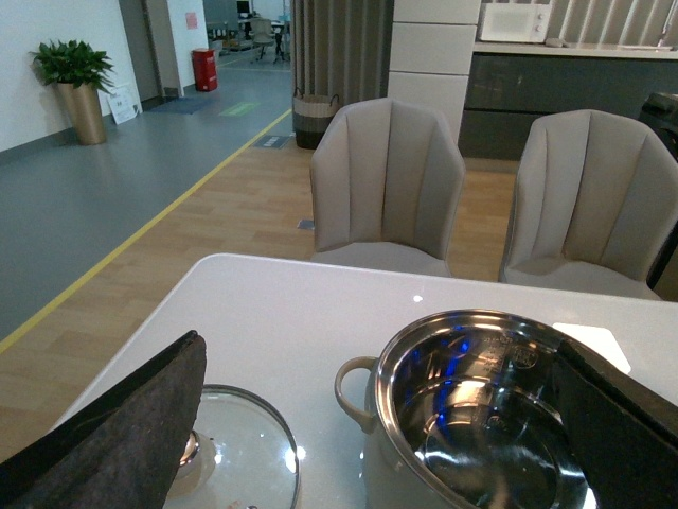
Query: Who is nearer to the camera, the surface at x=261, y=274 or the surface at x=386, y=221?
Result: surface at x=261, y=274
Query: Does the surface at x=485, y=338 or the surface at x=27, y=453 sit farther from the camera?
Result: surface at x=485, y=338
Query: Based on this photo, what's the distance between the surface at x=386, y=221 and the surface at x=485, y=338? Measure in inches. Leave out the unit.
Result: 41.6
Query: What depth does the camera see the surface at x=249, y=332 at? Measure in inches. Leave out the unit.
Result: 25.9
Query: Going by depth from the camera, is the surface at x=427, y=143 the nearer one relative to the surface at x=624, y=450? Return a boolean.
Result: False
